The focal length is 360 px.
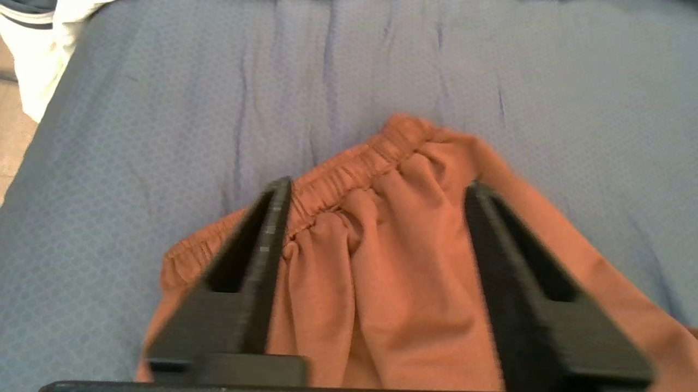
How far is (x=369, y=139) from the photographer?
30.3 cm

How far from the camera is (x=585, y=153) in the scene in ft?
1.25

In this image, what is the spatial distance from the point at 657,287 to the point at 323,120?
1.165 ft

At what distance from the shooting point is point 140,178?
0.900 ft

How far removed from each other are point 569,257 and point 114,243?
35.5 cm

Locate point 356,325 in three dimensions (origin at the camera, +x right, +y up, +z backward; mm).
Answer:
(5, -85, -244)

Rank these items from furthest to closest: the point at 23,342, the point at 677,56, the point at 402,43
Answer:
1. the point at 677,56
2. the point at 402,43
3. the point at 23,342

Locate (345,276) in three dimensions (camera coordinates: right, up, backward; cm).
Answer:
(-0.2, -5.1, -24.4)

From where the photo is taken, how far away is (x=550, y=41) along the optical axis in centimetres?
43.6

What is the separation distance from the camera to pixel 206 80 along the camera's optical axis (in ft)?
1.04

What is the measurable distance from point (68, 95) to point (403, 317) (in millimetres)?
322

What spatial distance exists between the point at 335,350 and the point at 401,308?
54 mm

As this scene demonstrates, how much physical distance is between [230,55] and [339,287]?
238 mm

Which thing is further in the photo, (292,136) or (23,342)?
(292,136)

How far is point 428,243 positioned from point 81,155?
27.4cm

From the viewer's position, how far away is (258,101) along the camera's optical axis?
320mm

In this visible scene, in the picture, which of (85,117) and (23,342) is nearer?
(23,342)

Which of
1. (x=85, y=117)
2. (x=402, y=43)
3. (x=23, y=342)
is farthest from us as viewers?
(x=402, y=43)

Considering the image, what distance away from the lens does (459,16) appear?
1.362ft

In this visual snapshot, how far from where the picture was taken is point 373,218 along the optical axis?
0.878 ft

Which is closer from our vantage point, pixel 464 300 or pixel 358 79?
pixel 464 300

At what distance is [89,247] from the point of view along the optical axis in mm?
248

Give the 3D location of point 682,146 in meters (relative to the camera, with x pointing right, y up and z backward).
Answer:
(0.402, 0.067, -0.425)
